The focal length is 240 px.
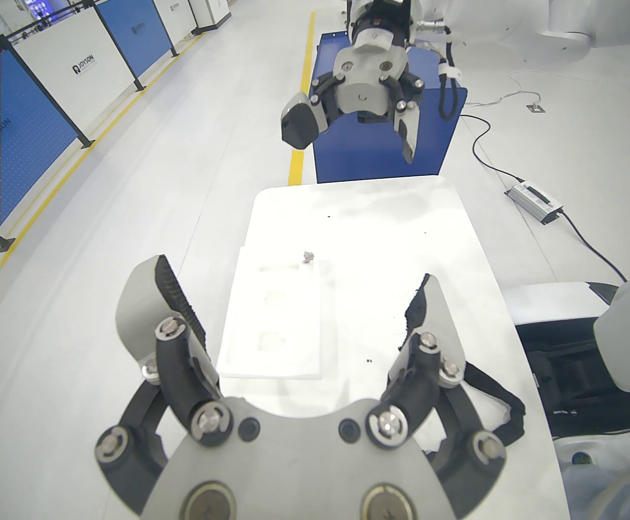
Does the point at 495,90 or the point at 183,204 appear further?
the point at 495,90

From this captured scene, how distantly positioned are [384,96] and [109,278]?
1820mm

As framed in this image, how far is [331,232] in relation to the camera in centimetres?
63.7

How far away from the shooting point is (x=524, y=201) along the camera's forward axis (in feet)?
4.217

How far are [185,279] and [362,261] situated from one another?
3.767 ft

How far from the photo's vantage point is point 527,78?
2088 millimetres

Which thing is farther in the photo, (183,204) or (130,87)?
(130,87)

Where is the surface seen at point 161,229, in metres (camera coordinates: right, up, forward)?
(-0.987, 0.246, 1.628)

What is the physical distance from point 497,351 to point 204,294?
1.253 meters

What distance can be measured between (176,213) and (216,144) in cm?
85.9

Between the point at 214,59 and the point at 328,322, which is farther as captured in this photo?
the point at 214,59

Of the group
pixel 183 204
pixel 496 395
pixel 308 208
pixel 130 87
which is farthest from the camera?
pixel 130 87

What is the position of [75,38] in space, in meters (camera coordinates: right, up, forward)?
(-2.622, 2.614, 2.318)

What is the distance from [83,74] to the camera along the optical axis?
2505 mm

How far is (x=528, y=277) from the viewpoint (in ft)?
3.570

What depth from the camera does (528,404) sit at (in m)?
0.371

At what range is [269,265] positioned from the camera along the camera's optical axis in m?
0.568

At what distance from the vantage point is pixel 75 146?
2556 mm

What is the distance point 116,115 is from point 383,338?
4.188 meters

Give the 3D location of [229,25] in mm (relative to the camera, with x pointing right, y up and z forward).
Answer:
(-1571, 5195, 4784)

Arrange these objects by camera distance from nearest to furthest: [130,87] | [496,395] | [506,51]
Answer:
[496,395]
[506,51]
[130,87]

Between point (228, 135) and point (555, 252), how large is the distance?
2535 millimetres

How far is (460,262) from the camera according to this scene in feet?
1.757
